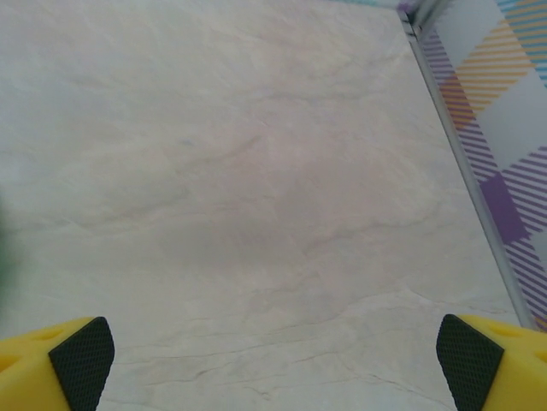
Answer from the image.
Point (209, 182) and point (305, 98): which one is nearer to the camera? point (209, 182)
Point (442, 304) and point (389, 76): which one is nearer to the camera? point (442, 304)
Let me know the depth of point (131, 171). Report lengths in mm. about 301mm
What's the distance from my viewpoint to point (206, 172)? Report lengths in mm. about 317mm
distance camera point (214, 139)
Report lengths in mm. about 334mm
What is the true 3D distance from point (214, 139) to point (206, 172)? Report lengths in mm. about 38mm
